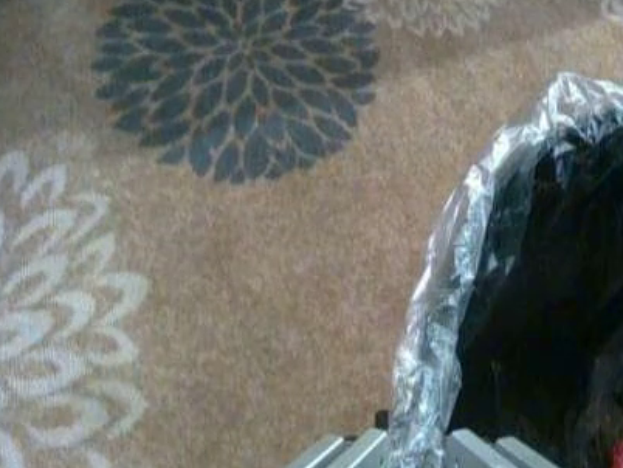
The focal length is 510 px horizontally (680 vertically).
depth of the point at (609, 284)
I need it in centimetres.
22.6

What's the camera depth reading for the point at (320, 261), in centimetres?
55.3

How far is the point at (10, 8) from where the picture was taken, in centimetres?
70.7

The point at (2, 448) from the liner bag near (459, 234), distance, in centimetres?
44.2

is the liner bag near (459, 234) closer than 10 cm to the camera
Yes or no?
no

